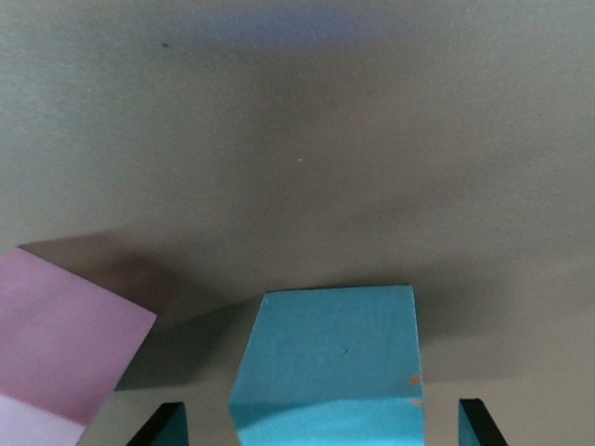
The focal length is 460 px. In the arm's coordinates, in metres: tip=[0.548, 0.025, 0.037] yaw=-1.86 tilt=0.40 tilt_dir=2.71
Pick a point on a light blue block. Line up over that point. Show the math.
Light blue block: at (326, 400)
Spot straight below the gripper: (324, 405)
Gap right in the image: about 0.002 m
Gap up in the image: about 0.020 m
Image right, in the arm's axes = (cos(yaw), sin(yaw)) = (cos(-1.86), sin(-1.86)) = (-0.285, -0.958)
Image up, in the arm's axes = (-sin(yaw), cos(yaw)) = (0.958, -0.285)
Move = gap right * image right + gap up * image up = 0.002 * (-0.285, -0.958) + 0.020 * (0.958, -0.285) = (0.019, -0.008) m
New position = tip + move = (0.548, 0.025) + (0.019, -0.008) = (0.567, 0.017) m
Distance to move = sqrt(0.019^2 + (-0.008)^2) = 0.021 m
Lined up before moving (within 0.02 m)? 0.021 >= 0.02, so no
